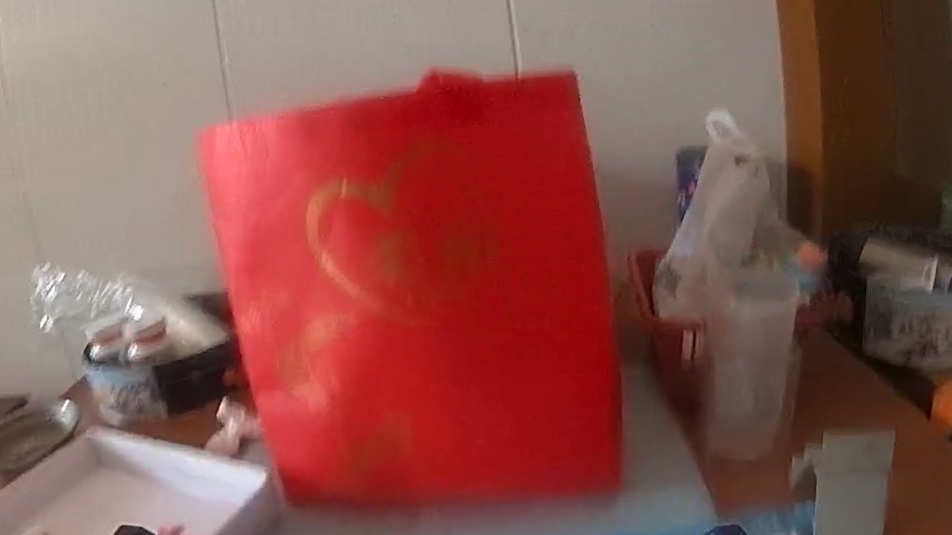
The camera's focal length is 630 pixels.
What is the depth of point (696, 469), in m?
0.458
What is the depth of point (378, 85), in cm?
77.4
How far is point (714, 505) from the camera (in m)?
0.415
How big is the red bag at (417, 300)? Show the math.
Physical size ≈ 25.2 cm
Endpoints: (234, 331), (607, 268)
Size in the image = √((607 - 234)² + (331 - 268)²) = 378 px
